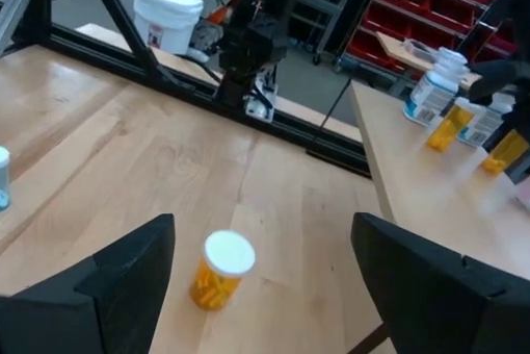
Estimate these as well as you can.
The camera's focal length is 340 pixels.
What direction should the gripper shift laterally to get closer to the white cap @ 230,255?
left
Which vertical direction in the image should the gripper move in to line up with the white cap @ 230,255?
down
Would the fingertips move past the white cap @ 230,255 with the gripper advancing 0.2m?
yes
